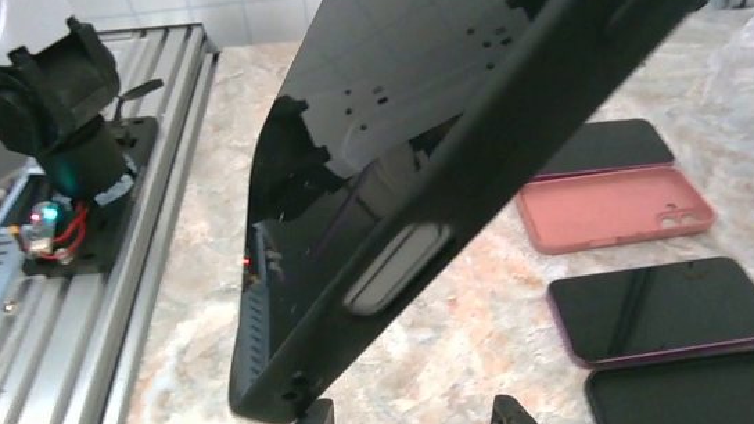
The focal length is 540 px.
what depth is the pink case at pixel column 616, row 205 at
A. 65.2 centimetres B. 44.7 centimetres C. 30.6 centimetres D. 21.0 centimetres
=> B
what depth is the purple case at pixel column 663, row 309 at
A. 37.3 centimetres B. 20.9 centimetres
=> A
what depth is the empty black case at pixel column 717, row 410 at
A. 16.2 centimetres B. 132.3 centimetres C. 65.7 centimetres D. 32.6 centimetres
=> D
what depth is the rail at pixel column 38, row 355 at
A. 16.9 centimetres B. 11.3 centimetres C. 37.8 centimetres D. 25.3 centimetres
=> C
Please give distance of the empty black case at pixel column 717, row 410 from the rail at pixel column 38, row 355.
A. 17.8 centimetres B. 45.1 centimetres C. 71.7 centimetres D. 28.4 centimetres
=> B
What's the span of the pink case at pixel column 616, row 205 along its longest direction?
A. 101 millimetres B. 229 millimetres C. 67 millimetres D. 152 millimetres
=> D
